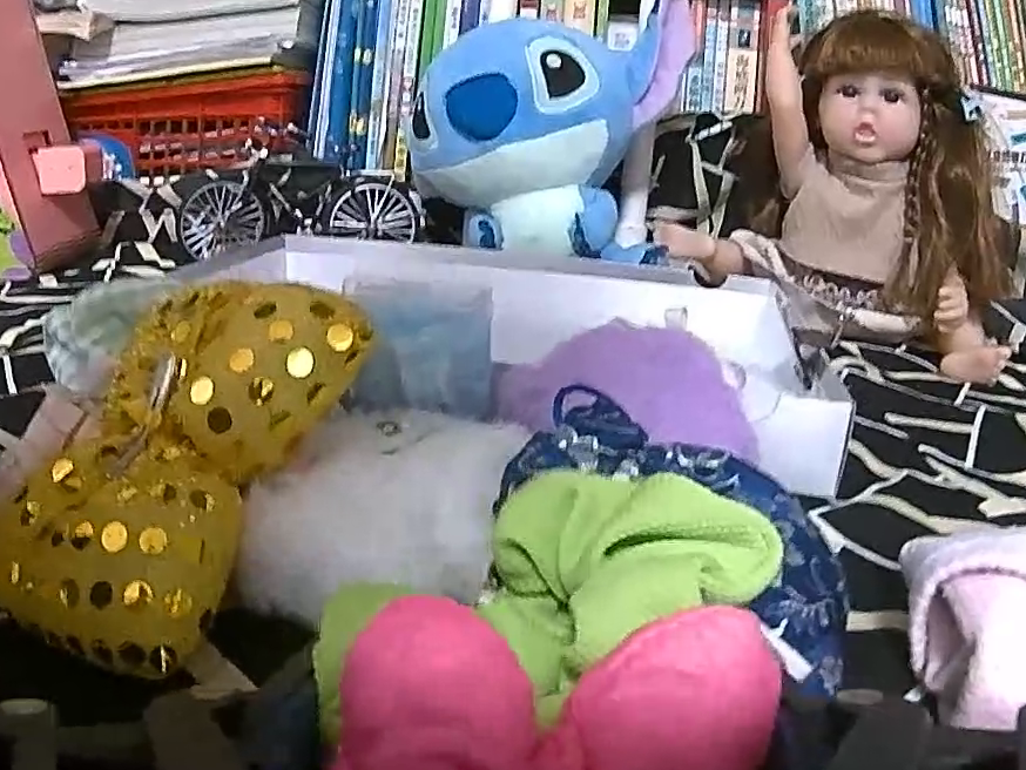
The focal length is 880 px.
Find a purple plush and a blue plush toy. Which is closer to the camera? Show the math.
Purple plush: at (665, 378), depth: about 25.9 cm
Blue plush toy: at (521, 119), depth: about 50.0 cm
Depths: 25.9 < 50.0
Answer: purple plush
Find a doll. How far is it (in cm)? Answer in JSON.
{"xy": [873, 224], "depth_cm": 52.5}
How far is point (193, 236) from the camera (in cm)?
59.2
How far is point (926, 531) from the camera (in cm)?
28.0
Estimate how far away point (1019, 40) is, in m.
0.601
